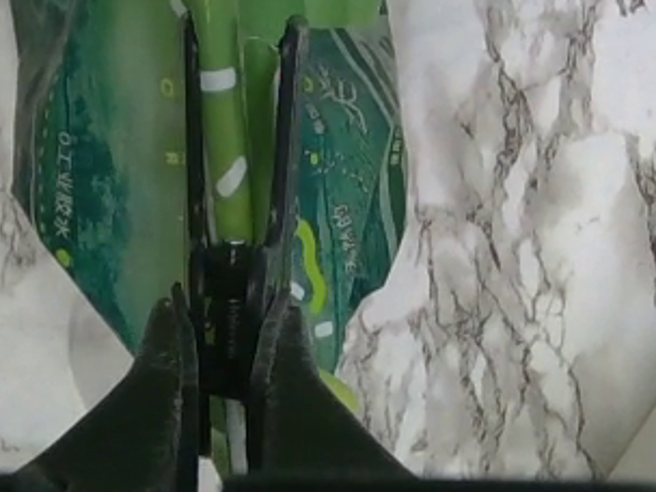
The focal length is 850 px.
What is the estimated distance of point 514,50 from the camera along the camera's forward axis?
340 millimetres

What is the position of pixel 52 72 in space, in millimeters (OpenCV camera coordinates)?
(-64, -41, 192)

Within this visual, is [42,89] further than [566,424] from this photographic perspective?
No

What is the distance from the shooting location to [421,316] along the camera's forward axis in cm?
35.1

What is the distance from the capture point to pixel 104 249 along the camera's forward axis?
0.639 feet

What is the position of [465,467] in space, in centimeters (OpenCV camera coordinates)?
(5.7, 9.3, 36.5)

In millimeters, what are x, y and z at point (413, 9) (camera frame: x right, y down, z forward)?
(33, -92, 330)

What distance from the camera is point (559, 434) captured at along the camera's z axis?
1.217 ft

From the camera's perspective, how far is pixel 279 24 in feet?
0.557

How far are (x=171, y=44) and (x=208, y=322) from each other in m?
0.065

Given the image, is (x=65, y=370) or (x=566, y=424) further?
(x=566, y=424)

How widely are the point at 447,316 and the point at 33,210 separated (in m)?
0.196

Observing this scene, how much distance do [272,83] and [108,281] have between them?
0.067 metres

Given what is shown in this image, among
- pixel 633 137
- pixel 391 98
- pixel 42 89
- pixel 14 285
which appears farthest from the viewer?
pixel 633 137

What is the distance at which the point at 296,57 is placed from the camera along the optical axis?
6.40 inches

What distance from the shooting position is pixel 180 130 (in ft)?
0.573

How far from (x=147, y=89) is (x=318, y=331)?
7.3cm

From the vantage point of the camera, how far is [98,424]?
9.2cm

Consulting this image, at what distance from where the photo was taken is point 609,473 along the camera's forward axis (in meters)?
0.376

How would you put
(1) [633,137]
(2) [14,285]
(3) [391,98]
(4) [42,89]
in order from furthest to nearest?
(1) [633,137] > (2) [14,285] > (3) [391,98] > (4) [42,89]

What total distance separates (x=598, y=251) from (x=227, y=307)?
258 millimetres

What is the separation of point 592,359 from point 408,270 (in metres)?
0.090

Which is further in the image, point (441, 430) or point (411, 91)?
point (441, 430)
